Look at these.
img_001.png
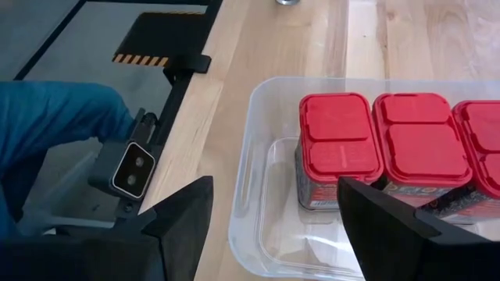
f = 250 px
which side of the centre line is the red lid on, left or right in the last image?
Right
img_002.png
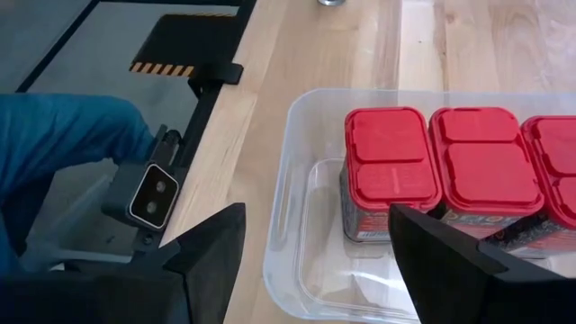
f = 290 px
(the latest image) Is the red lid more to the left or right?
Right
